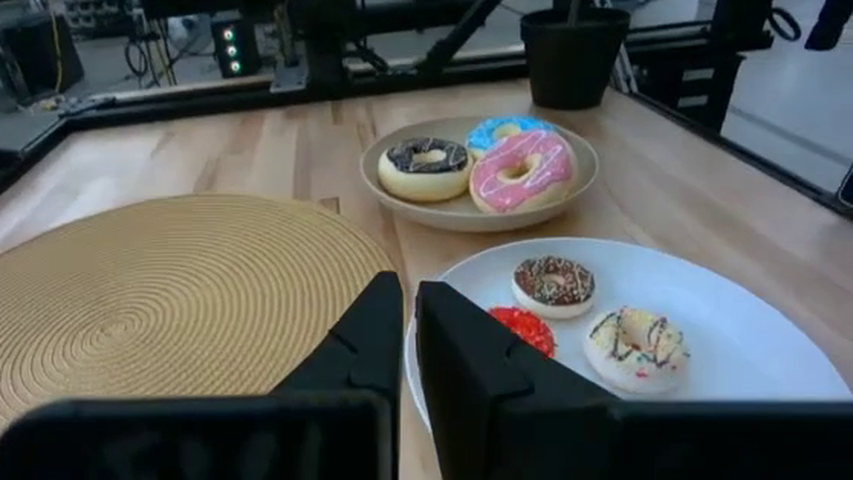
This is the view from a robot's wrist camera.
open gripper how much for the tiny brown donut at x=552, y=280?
4.7 cm
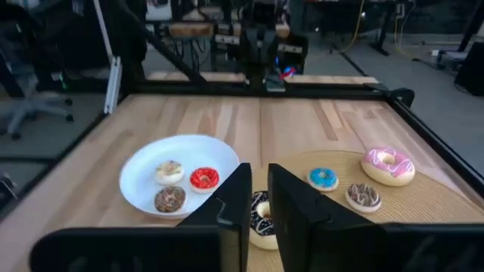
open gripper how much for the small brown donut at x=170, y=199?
4.5 cm
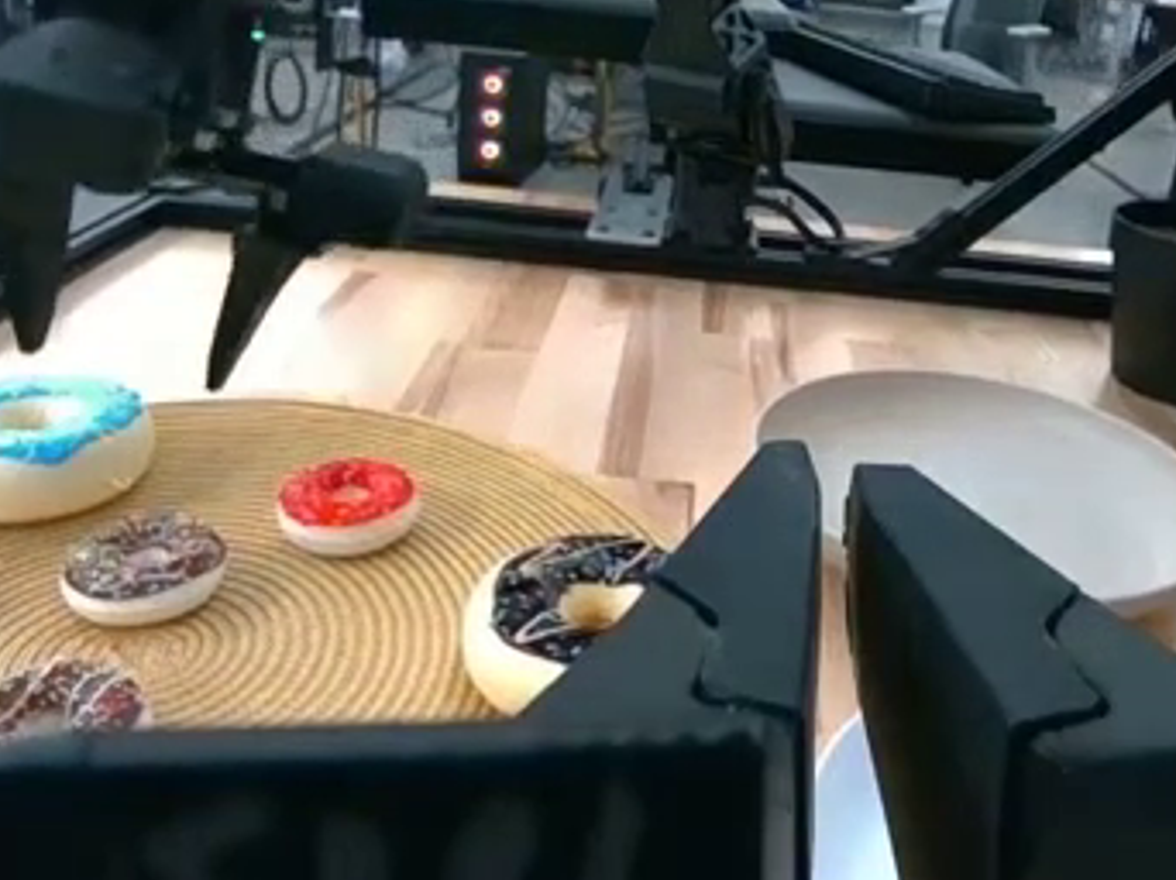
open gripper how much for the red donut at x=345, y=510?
5.2 cm
